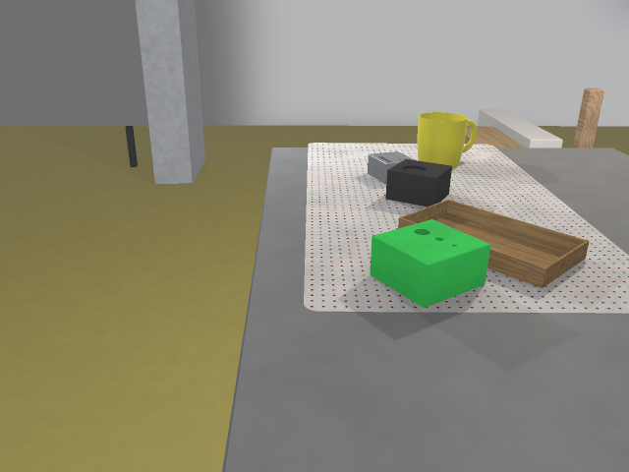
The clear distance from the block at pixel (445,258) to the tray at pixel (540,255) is 23 millimetres.
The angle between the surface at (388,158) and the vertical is 88°.
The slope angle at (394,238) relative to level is 0°.
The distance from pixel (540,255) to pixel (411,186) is 207 millimetres.
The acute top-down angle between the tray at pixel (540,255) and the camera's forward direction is 43°.
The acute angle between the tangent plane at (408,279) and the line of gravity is 0°.
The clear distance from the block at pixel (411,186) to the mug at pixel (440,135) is 109 millimetres.
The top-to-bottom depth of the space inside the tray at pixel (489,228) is 19 millimetres.
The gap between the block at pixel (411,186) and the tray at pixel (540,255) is 26 millimetres.
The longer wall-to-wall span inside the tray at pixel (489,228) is 176 millimetres.
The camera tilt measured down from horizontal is 23°.
